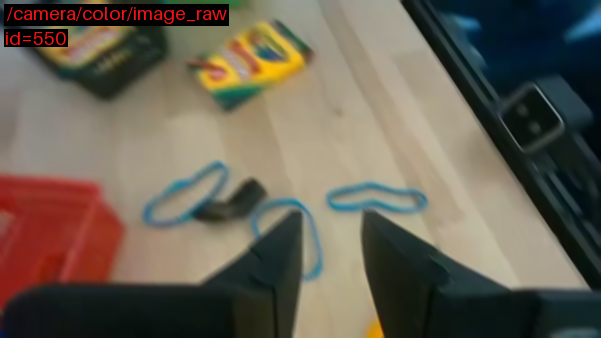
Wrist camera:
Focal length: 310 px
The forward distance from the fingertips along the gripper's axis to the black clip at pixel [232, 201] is twelve centimetres.
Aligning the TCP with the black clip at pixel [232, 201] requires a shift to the left.
